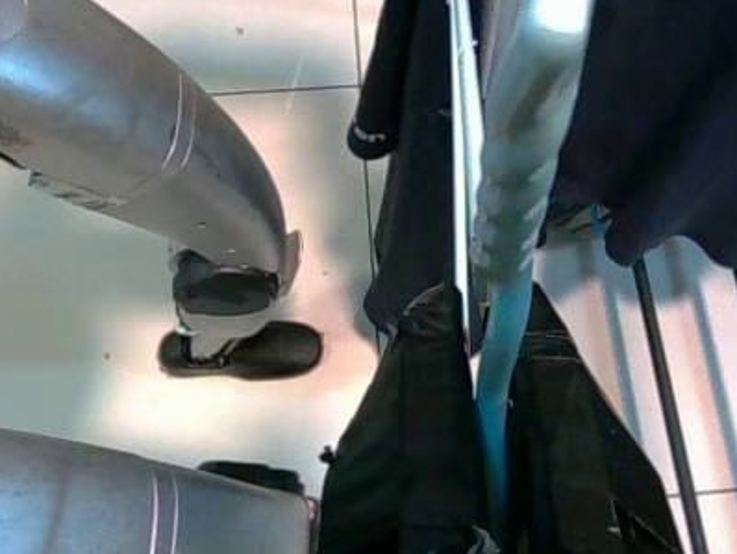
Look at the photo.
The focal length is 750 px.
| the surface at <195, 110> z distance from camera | 42.2 cm |
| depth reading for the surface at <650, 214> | 55.3 cm |
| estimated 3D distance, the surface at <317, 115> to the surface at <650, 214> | 50.8 cm |
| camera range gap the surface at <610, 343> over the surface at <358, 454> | 77.3 cm |
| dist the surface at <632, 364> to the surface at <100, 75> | 67.4 cm |
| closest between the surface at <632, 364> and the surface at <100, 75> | the surface at <100, 75> |
